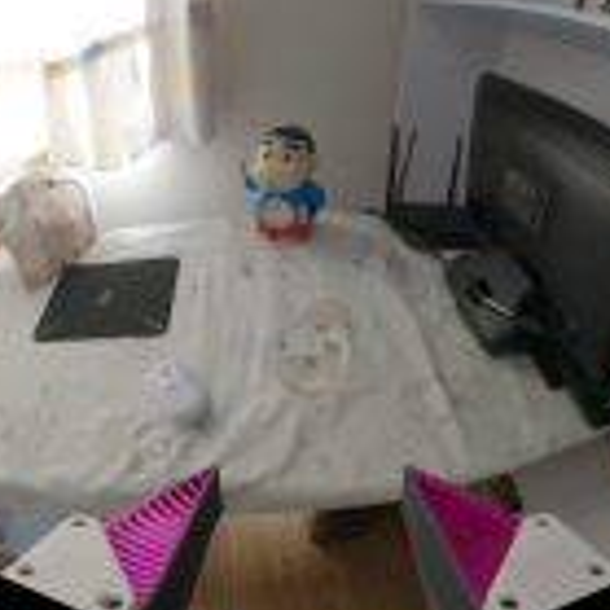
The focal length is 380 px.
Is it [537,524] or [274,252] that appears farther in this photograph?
[274,252]

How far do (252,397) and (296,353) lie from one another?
9.6 cm

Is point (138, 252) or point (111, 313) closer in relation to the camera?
point (111, 313)

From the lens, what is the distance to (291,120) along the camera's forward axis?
919 mm

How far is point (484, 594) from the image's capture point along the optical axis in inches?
2.41

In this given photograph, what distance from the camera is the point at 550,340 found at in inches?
20.11

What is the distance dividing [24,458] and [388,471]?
468 mm

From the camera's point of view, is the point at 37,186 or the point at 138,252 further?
the point at 37,186

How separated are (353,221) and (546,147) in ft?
1.55

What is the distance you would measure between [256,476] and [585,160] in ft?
1.80

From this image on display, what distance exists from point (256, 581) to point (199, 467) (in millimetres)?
808

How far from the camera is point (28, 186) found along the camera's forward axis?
0.77m

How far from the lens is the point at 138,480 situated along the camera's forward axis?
0.38m

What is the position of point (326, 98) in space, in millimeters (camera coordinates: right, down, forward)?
(53, -532, 886)

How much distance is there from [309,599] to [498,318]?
95.2 cm

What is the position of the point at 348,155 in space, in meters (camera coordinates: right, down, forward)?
(0.117, -0.410, 0.992)

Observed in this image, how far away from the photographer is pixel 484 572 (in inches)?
2.77

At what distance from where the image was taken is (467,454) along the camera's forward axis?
42.6cm

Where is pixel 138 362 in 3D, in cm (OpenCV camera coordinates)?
(-24.0, 7.9, 51.1)

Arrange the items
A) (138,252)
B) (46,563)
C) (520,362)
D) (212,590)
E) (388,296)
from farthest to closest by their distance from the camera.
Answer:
(212,590) → (138,252) → (388,296) → (520,362) → (46,563)

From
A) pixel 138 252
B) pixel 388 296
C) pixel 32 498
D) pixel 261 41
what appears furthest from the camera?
pixel 261 41

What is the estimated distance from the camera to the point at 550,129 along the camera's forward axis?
0.40 metres

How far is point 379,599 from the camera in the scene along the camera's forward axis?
0.88 meters
